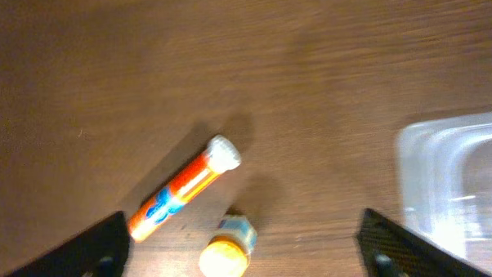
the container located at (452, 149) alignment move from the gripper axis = 17.8 centimetres to the right; 4.2 centimetres down
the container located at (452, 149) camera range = 22.7 centimetres
